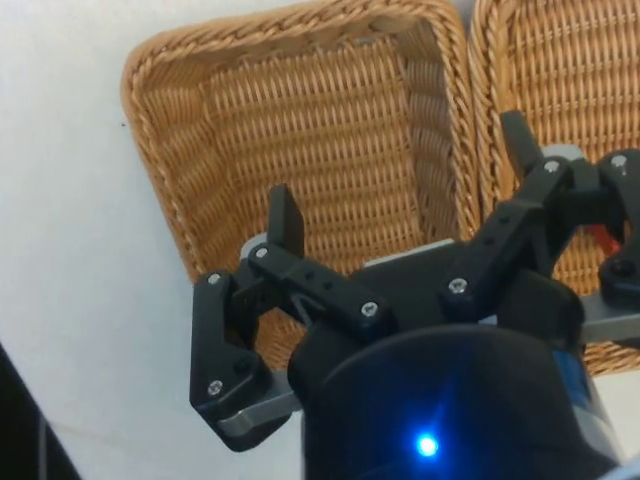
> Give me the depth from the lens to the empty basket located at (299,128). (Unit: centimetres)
Approx. 41.6 centimetres
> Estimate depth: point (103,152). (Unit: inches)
Approx. 17.4 inches
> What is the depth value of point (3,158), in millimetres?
Approx. 449 millimetres
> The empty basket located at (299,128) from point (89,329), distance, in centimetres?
Approx. 26.4 centimetres
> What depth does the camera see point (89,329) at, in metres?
Approx. 0.529 metres
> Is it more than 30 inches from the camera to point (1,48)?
No
